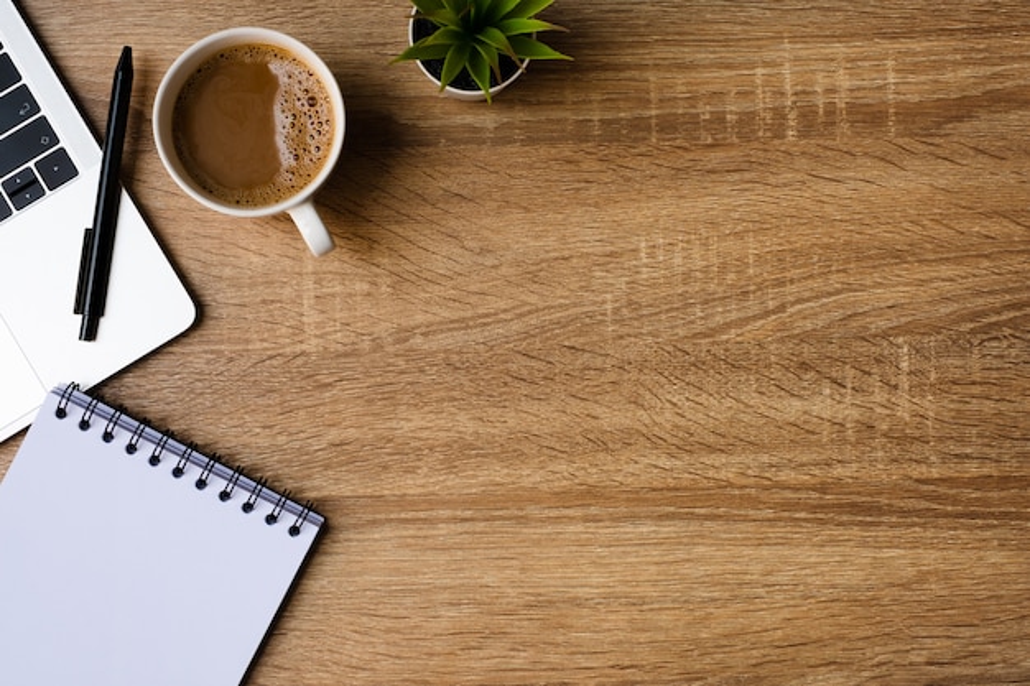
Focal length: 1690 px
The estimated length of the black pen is 14.0 cm.
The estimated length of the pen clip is 4.0 cm.
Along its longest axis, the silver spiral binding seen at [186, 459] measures 14.1 cm.
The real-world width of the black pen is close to 0.9 cm.
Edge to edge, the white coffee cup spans 8.7 cm.
